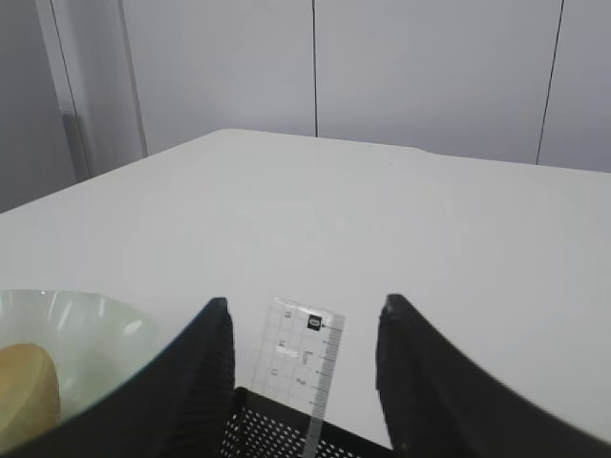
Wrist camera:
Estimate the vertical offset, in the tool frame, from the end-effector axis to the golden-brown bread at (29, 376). Down by 0.116 meters
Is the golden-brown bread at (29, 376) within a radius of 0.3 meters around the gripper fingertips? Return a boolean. True
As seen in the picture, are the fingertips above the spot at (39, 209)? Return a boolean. False
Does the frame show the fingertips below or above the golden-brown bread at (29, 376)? Above
